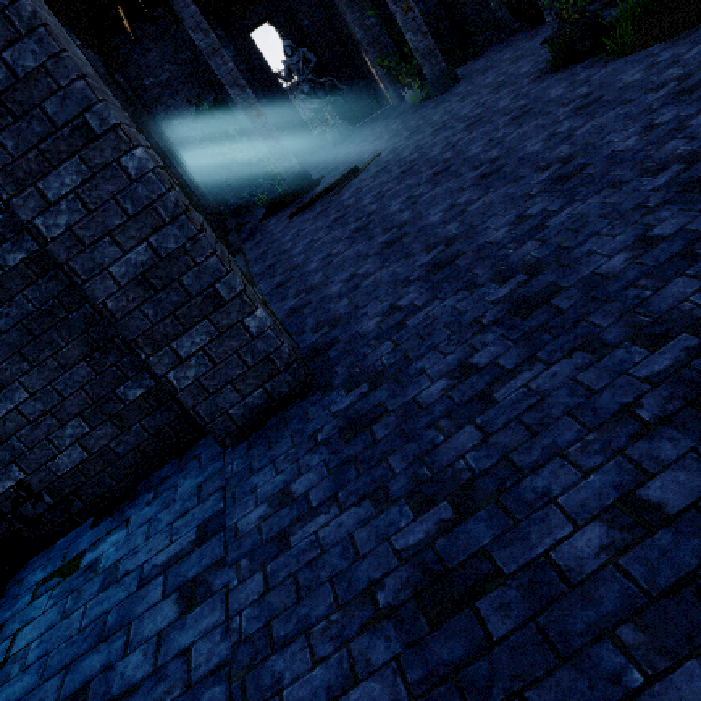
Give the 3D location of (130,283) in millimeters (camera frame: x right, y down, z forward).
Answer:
(-1731, -536, 3872)

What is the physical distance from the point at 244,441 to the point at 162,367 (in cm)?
96

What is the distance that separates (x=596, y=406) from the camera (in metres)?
2.77

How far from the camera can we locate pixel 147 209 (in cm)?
372

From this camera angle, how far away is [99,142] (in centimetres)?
347

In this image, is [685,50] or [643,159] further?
[685,50]

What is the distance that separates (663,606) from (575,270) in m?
2.41

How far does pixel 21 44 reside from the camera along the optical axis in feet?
10.3

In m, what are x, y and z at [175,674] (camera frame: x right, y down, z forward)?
(-0.97, 1.74, 2.94)

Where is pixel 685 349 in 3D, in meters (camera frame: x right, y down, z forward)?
(1.65, -0.03, 2.74)

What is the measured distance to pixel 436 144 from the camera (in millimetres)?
9531

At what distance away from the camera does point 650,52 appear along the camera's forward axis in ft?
22.3

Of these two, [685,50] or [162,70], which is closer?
[685,50]

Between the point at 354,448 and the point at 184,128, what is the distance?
17.0 meters

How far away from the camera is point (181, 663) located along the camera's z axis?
2.98 meters

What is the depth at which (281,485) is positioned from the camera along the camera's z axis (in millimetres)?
3715

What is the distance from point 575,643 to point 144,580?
9.64ft

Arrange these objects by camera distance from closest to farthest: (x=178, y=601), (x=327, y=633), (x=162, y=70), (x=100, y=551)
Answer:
1. (x=327, y=633)
2. (x=178, y=601)
3. (x=100, y=551)
4. (x=162, y=70)

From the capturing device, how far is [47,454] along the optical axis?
469 centimetres

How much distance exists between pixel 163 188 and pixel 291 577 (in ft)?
9.18

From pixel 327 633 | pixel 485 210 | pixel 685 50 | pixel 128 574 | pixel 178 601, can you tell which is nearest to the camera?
pixel 327 633

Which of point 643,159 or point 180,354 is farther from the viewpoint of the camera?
point 643,159

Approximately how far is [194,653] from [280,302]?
15.7 feet
